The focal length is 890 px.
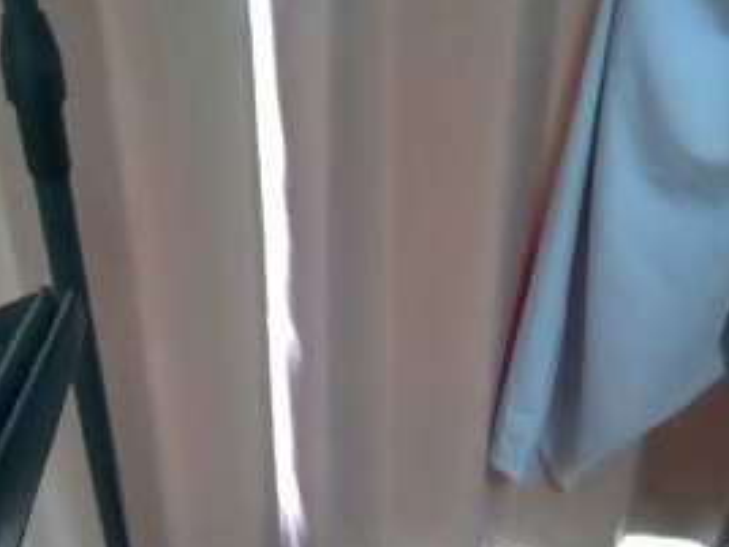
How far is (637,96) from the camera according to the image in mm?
774

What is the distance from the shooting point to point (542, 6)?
765 millimetres

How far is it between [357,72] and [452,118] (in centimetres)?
9.7

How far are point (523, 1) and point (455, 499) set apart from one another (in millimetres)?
570

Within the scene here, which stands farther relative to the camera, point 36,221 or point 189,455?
point 189,455

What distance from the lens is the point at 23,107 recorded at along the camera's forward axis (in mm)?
523

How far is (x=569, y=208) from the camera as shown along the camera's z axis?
2.807 feet

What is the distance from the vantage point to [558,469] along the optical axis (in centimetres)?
101.1

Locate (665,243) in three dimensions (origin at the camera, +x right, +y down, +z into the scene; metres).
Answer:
(0.267, -0.026, 0.806)

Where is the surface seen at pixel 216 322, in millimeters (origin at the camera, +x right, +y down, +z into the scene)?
(-142, 47, 852)

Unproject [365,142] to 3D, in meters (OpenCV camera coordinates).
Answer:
(0.001, -0.116, 0.813)

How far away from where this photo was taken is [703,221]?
2.565 ft

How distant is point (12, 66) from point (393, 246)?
455mm

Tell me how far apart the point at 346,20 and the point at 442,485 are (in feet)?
1.817

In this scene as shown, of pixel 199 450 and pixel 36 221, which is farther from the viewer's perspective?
pixel 199 450

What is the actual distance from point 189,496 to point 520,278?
0.442m

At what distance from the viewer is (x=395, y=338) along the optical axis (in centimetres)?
94.6

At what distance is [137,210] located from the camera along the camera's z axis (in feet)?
2.689

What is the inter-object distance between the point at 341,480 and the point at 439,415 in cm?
13.2

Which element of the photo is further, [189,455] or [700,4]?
[189,455]

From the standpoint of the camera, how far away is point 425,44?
784mm
